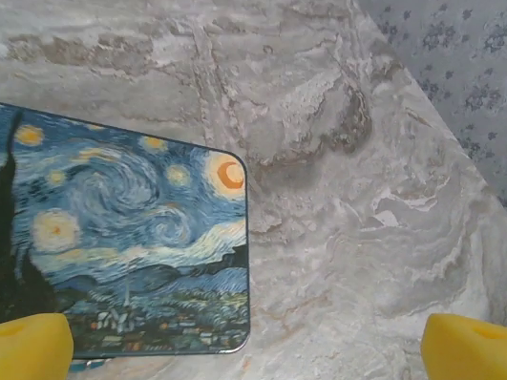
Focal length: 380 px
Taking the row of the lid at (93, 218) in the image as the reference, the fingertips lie below it.
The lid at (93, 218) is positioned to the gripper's left.
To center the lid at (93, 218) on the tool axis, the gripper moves 83 mm to the left and 27 mm down.
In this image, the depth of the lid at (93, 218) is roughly 203 mm.
